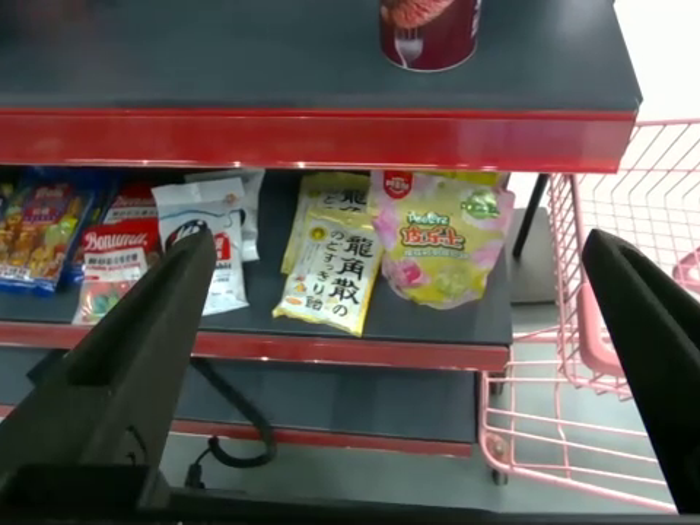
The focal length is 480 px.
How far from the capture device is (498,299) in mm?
693

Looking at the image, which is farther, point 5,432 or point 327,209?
point 327,209

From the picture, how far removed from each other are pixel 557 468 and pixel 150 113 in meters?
0.992

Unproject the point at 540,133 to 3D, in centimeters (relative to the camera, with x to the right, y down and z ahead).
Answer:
(11.9, -8.1, 29.5)

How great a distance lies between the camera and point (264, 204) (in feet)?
2.626

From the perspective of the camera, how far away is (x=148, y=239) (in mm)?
743

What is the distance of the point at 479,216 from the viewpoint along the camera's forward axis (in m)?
0.569

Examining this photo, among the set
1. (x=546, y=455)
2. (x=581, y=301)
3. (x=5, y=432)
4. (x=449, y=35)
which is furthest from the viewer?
(x=546, y=455)

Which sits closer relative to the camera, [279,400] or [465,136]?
[465,136]

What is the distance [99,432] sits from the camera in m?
0.070

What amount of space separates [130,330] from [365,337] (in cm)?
60.1

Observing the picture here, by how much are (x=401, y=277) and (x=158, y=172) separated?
1.550 ft

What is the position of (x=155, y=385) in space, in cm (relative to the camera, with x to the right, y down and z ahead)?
(-3.6, 2.3, 8.8)

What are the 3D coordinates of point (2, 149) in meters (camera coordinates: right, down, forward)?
(-0.258, -0.084, 0.355)

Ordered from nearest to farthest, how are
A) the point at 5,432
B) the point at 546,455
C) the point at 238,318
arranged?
the point at 5,432
the point at 238,318
the point at 546,455

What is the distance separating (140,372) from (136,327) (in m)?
0.010

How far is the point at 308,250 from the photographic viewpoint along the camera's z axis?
2.380ft

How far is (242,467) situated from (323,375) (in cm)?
26.6

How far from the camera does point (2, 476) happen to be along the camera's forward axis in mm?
63

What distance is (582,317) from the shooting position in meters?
0.445

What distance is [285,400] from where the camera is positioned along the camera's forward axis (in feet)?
3.450

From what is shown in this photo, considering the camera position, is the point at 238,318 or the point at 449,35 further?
the point at 238,318

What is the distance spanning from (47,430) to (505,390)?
3.542 ft
